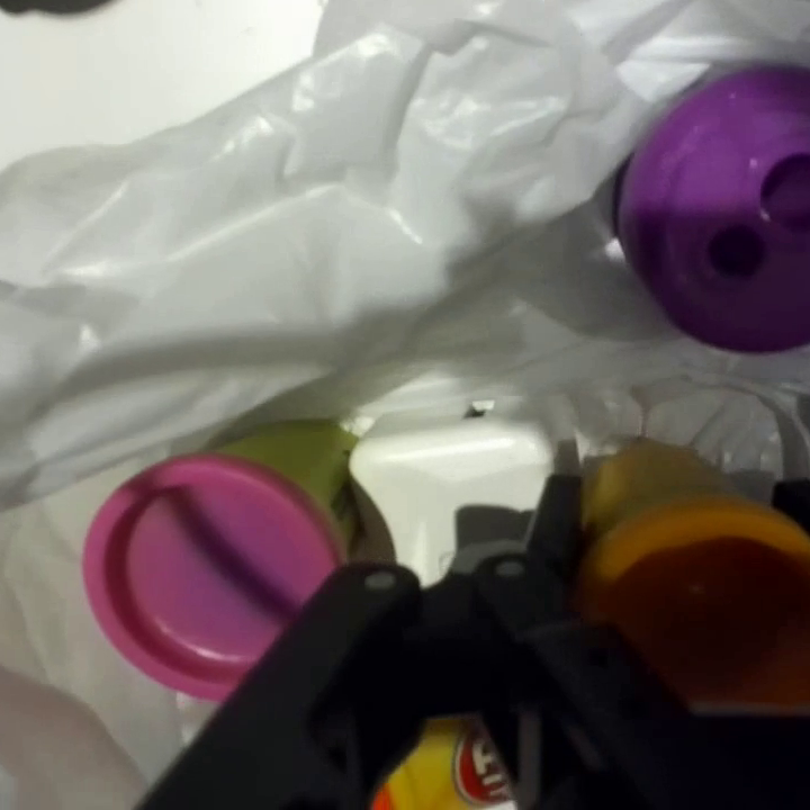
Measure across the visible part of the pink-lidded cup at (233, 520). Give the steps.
Actual size ~ 6.0 cm
Endpoints: (119, 651), (319, 422)
Apparent size = sqrt((319 - 119)**2 + (651 - 422)**2) = 304 px
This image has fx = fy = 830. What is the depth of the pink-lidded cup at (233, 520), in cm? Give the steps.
Distance = focal length * actual size / apparent size = 830 * 6.0 / 304 = 16.4 cm
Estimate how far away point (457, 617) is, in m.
0.118
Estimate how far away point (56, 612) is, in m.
0.163
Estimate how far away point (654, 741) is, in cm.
8.1
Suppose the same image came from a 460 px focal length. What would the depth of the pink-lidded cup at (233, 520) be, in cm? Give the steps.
Distance = focal length * actual size / apparent size = 460 * 6.0 / 304 = 9.1 cm
